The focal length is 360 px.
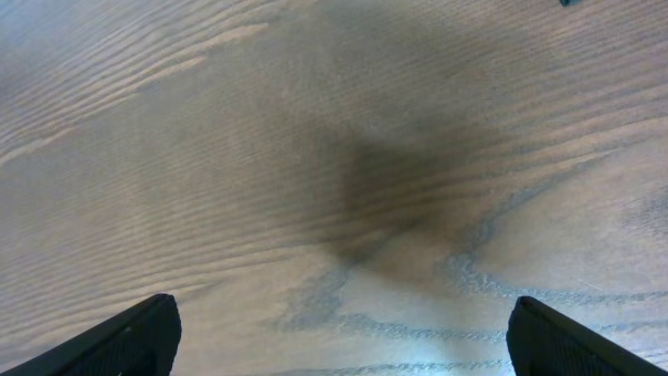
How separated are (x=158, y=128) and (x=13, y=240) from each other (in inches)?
7.35

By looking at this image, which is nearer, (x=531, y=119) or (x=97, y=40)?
(x=531, y=119)

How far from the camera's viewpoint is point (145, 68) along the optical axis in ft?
1.052

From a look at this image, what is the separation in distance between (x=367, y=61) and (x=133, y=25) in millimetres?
238

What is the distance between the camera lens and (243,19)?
0.292 m

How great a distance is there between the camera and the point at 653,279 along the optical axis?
0.577 ft

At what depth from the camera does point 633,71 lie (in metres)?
0.193

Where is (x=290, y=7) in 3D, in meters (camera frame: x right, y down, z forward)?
(-0.033, -0.141, 0.278)

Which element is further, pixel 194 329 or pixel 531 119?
pixel 194 329

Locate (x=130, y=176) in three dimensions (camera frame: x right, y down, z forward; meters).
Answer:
(-0.171, -0.010, 0.304)

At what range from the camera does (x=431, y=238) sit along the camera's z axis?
8.43 inches

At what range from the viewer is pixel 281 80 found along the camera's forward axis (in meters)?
0.270

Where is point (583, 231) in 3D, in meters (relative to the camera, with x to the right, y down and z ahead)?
(0.134, 0.023, 0.189)

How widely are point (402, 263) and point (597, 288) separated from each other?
0.336ft

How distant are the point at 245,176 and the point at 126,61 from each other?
0.178m

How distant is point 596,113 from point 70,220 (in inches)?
16.01

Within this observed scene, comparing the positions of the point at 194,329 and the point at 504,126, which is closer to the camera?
the point at 504,126

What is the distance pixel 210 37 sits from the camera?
301 millimetres

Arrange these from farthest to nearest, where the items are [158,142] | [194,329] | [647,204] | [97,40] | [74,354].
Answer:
[97,40] > [158,142] > [194,329] > [647,204] > [74,354]

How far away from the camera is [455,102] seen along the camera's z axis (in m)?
0.222

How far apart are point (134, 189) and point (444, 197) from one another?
0.248 metres

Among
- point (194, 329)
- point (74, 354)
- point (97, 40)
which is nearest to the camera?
point (74, 354)

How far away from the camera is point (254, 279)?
24.9 centimetres
